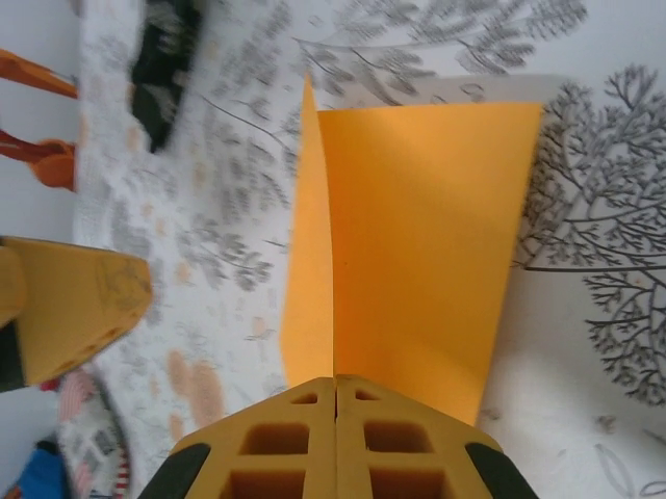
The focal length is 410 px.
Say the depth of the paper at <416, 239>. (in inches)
4.6 in
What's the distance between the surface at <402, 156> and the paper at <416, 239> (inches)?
1.0 in
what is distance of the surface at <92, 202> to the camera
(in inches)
16.7 in
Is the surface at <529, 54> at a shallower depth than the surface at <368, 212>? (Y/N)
Y
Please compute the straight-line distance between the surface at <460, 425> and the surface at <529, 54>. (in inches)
3.4 in
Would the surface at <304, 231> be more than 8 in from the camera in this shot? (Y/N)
N
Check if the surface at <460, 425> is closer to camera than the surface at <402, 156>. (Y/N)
Y
